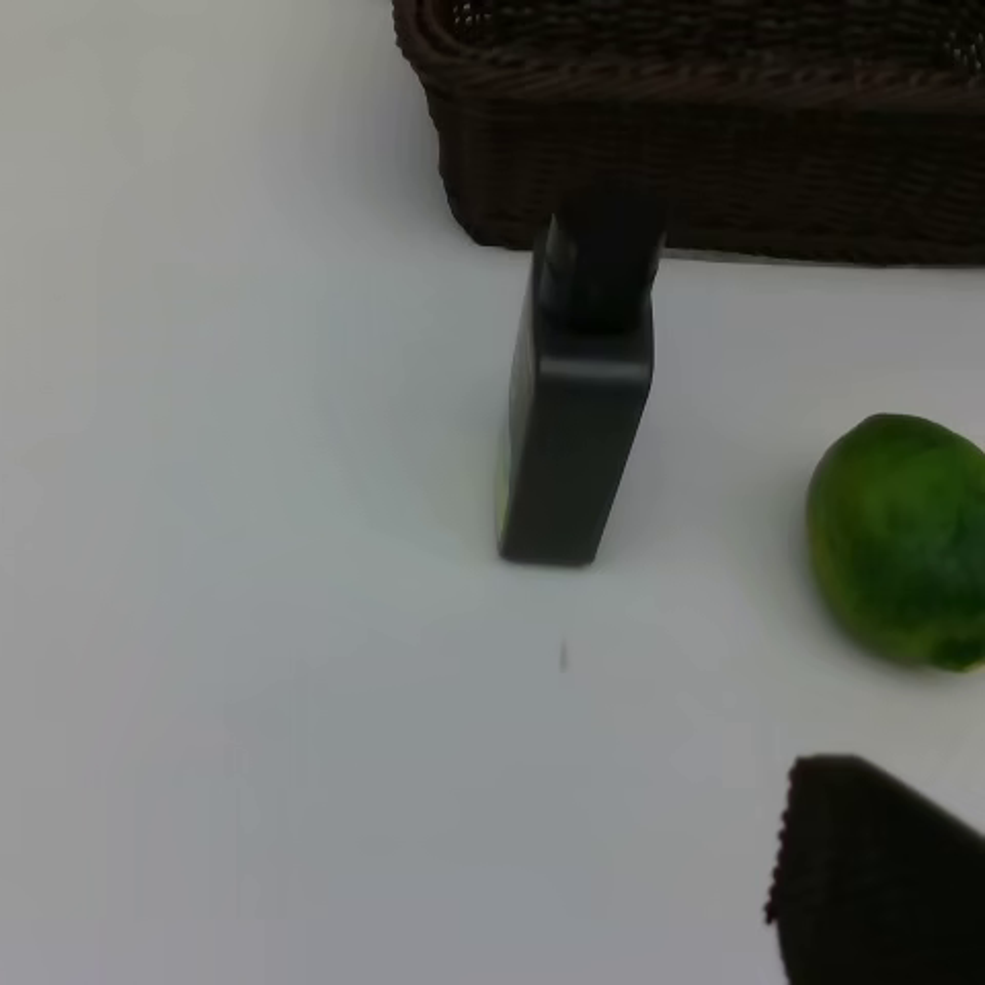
Estimate how far the pump bottle sits to the left or right of the gripper tips. (Unit: cm)
Answer:
7 right
Quick check: fingertips to the green fruit, along the approach axis, how far? (Unit: cm)
Answer:
24
how much left or right till im lined up with the green fruit
(Unit: cm)
Answer:
17 right
What forward distance along the tool axis separates the fingertips from the pump bottle? (Unit: cm)
Answer:
24
